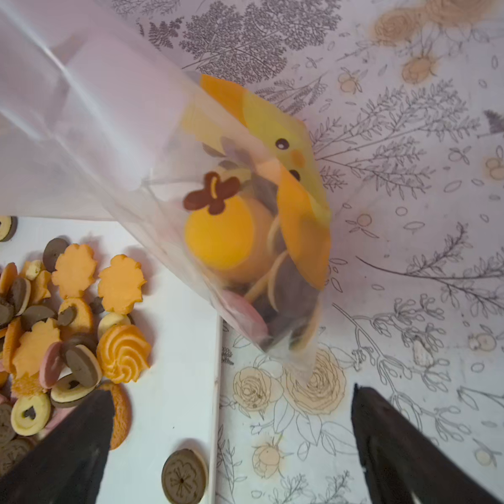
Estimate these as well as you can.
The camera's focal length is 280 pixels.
<question>side-to-side offset of the ziploc bag located at (x=55, y=74) from fingertips</question>
<answer>The lateral shift required before the jaws line up with the ziploc bag located at (x=55, y=74) is 4.1 centimeters to the left.</answer>
<question>For the white tray located at (x=175, y=392), what's the left/right correction for the gripper?</question>
<answer>To line the gripper up with the white tray located at (x=175, y=392), it needs to move 4.2 centimeters to the left.</answer>
<question>What forward distance along the tool axis separates the fingertips from the ziploc bag located at (x=55, y=74)?</question>
<answer>The forward distance from the fingertips along the gripper's axis to the ziploc bag located at (x=55, y=74) is 1.1 centimeters.</answer>
<question>How far ahead, along the approach direction, is the white tray located at (x=175, y=392) from the gripper fingers?</question>
<answer>In the pointing direction, the distance still to close between the jaws and the white tray located at (x=175, y=392) is 7.8 centimeters.</answer>
